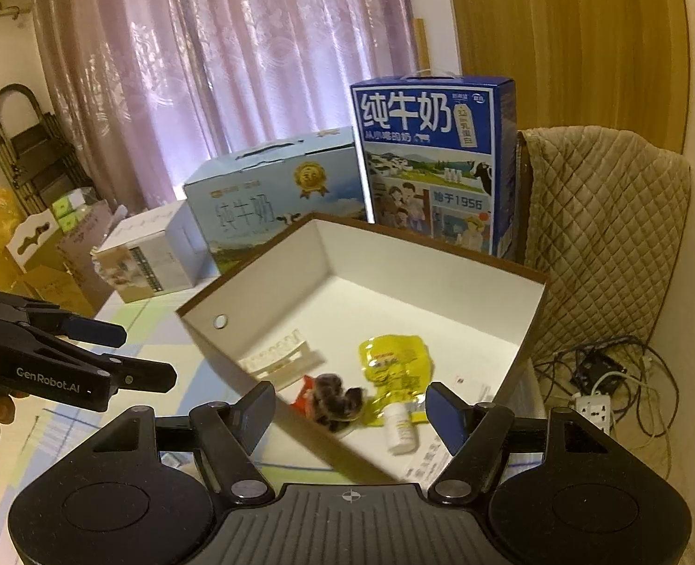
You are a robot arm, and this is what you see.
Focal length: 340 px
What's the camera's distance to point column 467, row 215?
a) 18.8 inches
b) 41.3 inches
a

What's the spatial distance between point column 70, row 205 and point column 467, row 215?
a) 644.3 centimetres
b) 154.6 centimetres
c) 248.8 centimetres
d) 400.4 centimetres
b

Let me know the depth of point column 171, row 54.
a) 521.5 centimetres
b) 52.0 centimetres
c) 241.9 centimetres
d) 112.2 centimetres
d

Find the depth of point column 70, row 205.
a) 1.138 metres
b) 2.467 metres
a

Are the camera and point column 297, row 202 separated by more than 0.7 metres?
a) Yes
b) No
b

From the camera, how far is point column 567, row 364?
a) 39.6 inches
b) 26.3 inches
b

